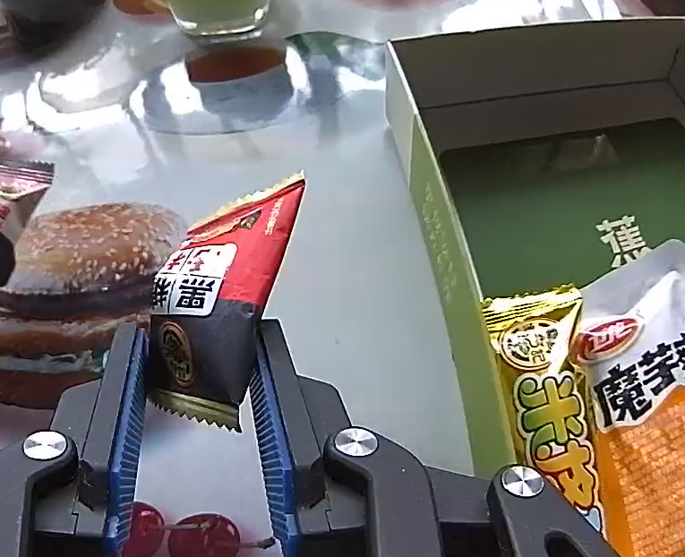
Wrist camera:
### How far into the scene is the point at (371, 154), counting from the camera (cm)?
20.3 centimetres, roughly.

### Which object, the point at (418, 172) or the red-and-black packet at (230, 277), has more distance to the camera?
The point at (418, 172) sits farther back.

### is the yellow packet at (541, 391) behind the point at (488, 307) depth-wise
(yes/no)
No.

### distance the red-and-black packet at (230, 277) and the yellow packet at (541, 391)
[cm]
Roughly 8.2 centimetres.

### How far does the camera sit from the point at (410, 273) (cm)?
About 17.7 centimetres from the camera.

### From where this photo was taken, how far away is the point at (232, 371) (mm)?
Around 101 millimetres.

